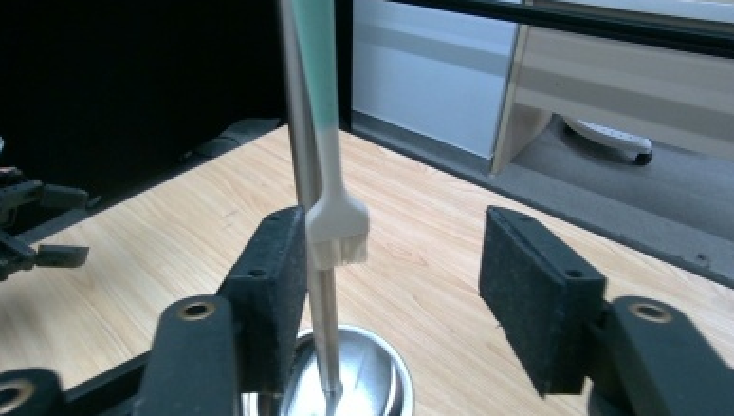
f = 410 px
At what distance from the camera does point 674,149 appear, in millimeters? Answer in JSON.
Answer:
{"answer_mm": 1861}
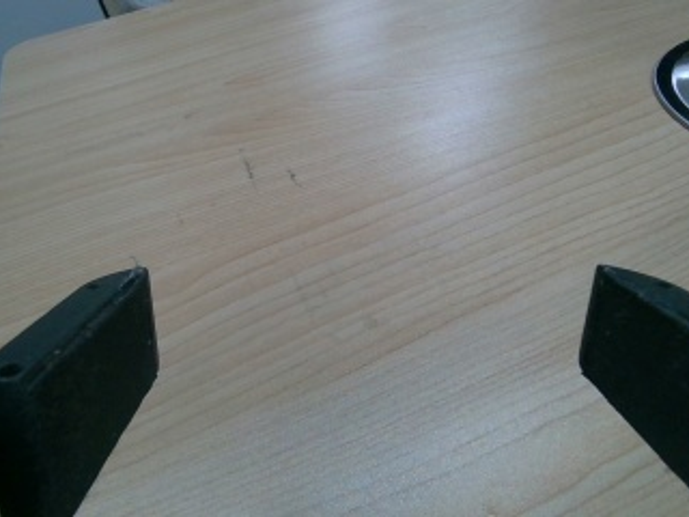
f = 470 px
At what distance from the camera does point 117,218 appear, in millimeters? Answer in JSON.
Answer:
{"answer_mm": 244}
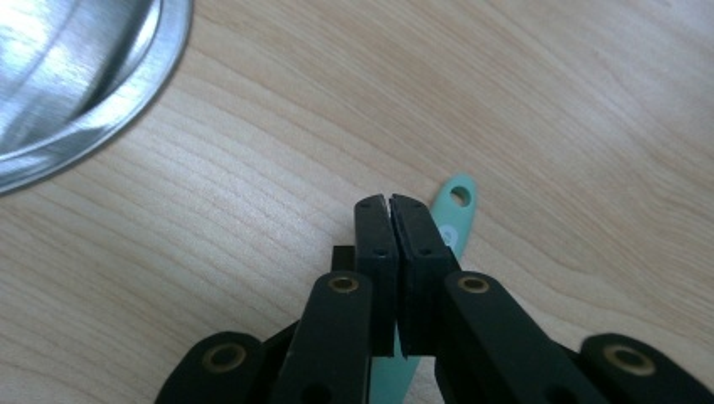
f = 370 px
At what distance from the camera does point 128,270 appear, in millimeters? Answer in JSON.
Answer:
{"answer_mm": 106}
